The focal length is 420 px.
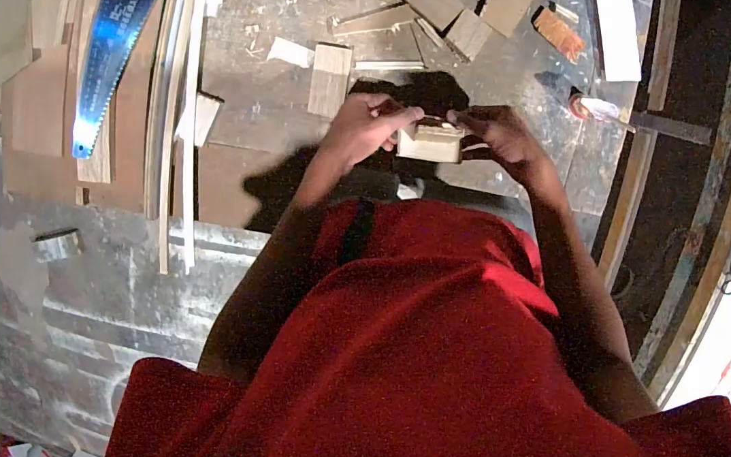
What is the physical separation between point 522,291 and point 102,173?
57.0 centimetres

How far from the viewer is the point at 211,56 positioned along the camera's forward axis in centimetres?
54.2

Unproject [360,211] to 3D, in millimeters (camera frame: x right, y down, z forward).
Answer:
(-6, -20, 498)

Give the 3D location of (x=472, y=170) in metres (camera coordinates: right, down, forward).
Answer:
(0.160, -0.087, 0.613)

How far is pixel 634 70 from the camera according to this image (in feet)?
1.749

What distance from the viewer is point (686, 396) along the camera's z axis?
821 mm

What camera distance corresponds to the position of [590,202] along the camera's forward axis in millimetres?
628

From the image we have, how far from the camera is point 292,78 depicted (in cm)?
55.7

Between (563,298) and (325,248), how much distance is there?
10.07 inches

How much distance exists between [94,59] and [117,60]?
0.035 meters

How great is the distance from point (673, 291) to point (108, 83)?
1313mm

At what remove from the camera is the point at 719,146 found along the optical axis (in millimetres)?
766

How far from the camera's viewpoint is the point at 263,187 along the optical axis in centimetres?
60.8

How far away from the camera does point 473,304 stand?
0.333 m

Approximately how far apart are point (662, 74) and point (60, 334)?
2335 mm

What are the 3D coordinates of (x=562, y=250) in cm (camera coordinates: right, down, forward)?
(21.3, 2.5, 42.0)

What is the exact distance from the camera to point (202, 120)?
0.552 metres
